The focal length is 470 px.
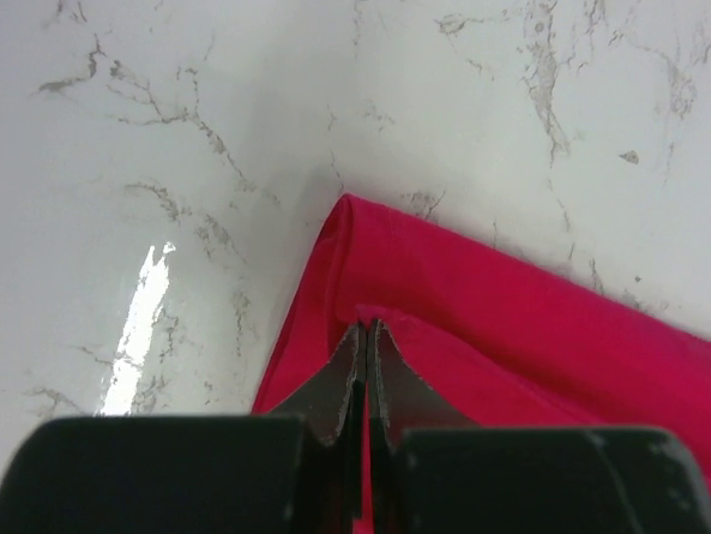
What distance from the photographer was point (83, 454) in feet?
0.107

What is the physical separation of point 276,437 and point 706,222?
0.950 ft

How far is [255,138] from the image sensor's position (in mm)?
177

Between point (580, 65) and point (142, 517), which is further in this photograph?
point (580, 65)

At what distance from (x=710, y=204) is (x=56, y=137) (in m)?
0.302

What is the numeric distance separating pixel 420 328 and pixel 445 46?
118 millimetres

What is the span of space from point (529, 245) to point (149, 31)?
0.572 ft

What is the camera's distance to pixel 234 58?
0.562 ft

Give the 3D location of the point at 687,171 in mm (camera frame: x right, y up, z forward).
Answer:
(172, 50, 236)

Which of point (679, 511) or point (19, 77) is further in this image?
point (19, 77)

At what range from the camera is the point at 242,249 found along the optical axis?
180 millimetres

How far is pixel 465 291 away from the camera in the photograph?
0.671 feet

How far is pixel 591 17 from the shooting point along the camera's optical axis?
0.688 feet

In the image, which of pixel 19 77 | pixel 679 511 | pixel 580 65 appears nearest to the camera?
pixel 679 511

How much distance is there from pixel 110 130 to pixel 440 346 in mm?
152

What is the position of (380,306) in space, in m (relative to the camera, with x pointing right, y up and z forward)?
(0.011, -0.017, 0.195)

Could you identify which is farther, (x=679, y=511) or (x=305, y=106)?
(x=305, y=106)

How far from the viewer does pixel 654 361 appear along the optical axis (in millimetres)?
239

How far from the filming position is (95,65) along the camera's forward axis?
0.525 feet

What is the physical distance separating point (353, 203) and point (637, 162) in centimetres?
14.9

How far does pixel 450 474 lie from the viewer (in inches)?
1.21

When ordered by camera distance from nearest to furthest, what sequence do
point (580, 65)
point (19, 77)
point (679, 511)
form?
1. point (679, 511)
2. point (19, 77)
3. point (580, 65)

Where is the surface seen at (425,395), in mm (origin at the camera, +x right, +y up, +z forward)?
(13, -24, 88)
